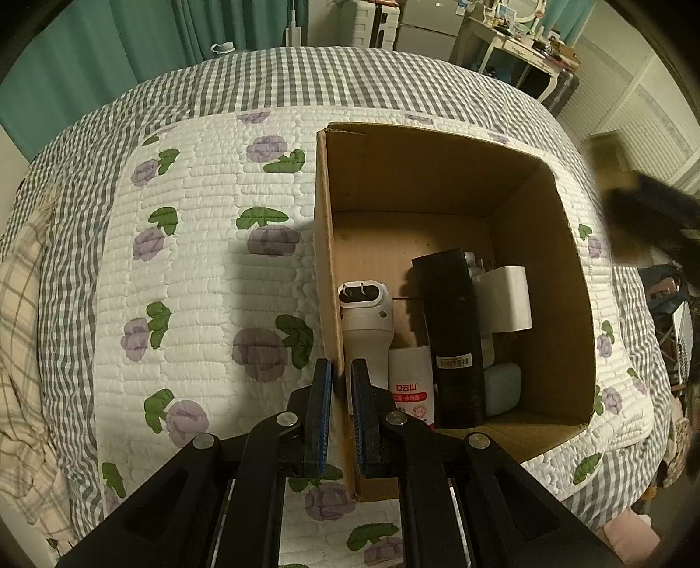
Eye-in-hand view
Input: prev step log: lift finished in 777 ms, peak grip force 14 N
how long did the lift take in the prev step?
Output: 777 ms
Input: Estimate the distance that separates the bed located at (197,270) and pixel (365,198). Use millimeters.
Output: 164
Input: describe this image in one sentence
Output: A gripper is poised over an open cardboard box holding a long black box, white containers and other small items, set on a quilted cover with purple flowers on a bed.
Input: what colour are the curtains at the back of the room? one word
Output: Teal
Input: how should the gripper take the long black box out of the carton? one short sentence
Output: Grip it across its narrow width near the upper end and lift it straight up, clear of the carton walls.
